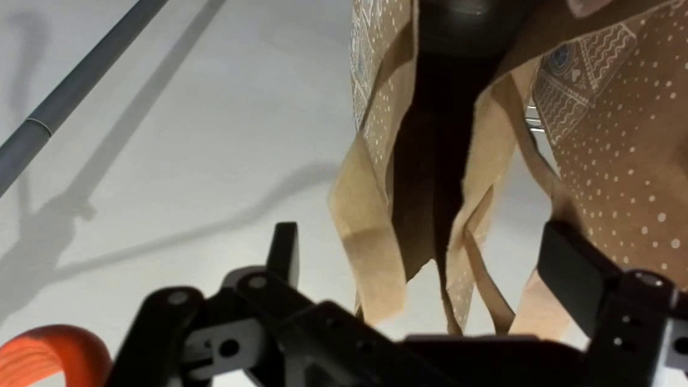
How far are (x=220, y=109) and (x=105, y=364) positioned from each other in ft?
2.064

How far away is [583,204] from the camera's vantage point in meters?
0.342

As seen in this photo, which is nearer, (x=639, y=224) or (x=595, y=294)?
(x=595, y=294)

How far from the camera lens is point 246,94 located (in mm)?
778

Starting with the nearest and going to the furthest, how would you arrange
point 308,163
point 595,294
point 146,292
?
point 595,294
point 146,292
point 308,163

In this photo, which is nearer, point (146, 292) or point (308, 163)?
point (146, 292)

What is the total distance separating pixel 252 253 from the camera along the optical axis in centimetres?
59.0

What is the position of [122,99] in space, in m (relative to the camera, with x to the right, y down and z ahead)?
(-0.357, -0.151, 0.718)

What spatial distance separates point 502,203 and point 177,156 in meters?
0.511

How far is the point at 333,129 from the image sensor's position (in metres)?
0.764

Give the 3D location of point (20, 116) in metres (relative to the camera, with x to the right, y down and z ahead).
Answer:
(-0.477, -0.114, 0.656)

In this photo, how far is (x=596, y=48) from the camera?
1.194 feet

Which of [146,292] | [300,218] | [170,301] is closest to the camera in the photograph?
[170,301]

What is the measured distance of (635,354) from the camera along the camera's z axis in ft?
0.273

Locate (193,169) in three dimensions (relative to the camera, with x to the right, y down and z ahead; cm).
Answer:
(-22.1, -3.5, 65.7)

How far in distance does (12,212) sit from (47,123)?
16.2cm

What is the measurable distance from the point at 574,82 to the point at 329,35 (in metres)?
0.644

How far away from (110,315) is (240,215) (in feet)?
0.659

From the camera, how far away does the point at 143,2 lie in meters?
0.645

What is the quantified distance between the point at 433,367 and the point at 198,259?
536 mm

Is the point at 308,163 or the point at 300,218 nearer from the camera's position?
the point at 300,218

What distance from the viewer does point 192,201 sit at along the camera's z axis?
622mm

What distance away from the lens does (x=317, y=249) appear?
24.10 inches
